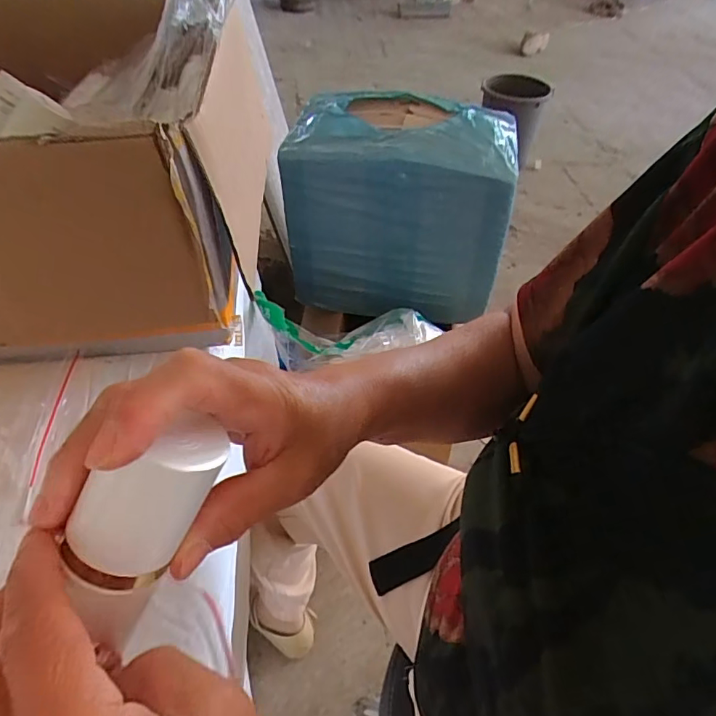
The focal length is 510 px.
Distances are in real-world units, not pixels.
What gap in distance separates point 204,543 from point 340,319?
953 millimetres

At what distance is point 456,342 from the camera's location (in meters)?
0.356

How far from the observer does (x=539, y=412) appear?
274mm

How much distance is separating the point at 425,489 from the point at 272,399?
368mm

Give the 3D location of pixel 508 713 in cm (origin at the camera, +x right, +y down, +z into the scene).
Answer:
(6.7, 15.8, 22.5)

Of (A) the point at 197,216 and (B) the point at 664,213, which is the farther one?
(A) the point at 197,216

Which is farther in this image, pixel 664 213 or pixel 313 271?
pixel 313 271

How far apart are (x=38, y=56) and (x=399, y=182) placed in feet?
1.811

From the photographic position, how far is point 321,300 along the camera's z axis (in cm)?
111.1

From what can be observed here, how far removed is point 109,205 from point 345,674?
83.5 cm

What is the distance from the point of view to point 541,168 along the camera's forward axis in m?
2.233

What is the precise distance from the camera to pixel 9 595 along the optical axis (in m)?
0.154

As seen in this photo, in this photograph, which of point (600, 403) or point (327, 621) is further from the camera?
point (327, 621)

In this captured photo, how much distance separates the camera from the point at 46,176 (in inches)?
13.18

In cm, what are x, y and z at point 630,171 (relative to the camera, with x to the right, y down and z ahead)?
(134.9, -92.2, 250.9)

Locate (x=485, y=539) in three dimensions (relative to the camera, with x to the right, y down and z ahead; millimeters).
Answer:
(68, 97, 272)

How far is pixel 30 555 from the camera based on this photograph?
16.6 cm

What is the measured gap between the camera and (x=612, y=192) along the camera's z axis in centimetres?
232.1

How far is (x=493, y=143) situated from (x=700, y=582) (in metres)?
0.852

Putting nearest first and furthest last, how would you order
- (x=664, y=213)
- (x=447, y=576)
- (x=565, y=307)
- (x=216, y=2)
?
(x=664, y=213)
(x=565, y=307)
(x=447, y=576)
(x=216, y=2)

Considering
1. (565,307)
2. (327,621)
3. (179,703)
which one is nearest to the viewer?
(179,703)

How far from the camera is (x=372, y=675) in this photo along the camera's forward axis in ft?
2.836

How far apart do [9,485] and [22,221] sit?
200mm
